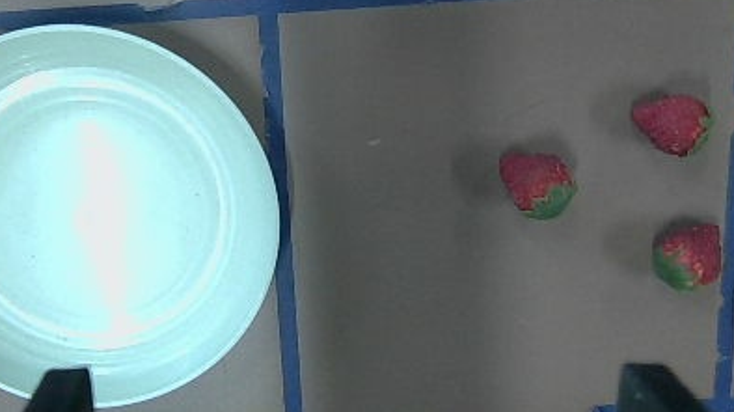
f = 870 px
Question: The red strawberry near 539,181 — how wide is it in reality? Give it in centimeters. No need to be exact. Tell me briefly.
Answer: 3 centimeters wide.

